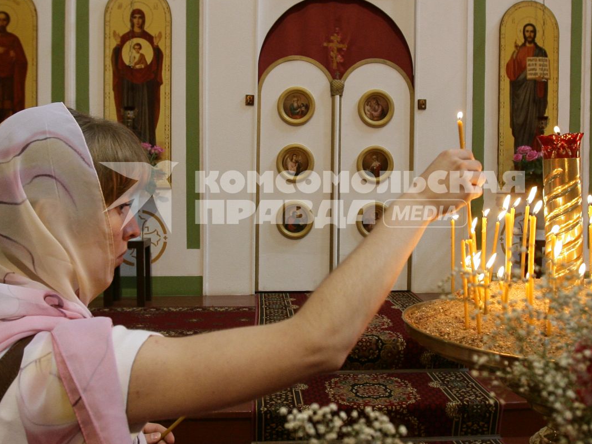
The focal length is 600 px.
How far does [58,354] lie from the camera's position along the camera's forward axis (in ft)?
3.21

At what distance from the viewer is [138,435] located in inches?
55.2

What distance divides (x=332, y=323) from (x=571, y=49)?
681 centimetres

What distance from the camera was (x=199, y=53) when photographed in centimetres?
646

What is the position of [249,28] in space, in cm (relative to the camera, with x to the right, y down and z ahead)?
(-50, -212, 649)

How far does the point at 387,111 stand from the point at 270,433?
4.11 m

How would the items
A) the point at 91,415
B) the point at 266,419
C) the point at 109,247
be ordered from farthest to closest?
the point at 266,419 → the point at 109,247 → the point at 91,415

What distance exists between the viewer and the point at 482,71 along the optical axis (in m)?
6.65

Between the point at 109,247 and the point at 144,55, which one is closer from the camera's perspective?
the point at 109,247

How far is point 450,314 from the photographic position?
260 centimetres

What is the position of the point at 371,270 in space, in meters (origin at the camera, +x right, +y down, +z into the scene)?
(0.13, 0.08, 1.02)

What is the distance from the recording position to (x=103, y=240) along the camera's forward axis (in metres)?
1.20

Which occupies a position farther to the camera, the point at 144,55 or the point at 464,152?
the point at 144,55

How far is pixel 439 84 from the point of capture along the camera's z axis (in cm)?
666

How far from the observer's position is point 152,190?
1.45 metres

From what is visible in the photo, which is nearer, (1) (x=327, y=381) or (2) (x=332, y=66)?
(1) (x=327, y=381)

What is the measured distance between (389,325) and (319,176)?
2.28 metres

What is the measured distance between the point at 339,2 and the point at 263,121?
1.61 metres

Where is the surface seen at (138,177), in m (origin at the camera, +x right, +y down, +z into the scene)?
(-0.32, -0.09, 1.22)

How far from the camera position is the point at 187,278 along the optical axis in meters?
6.58

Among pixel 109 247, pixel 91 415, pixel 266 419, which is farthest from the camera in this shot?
pixel 266 419

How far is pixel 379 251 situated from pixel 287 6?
6080mm

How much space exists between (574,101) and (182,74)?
441cm
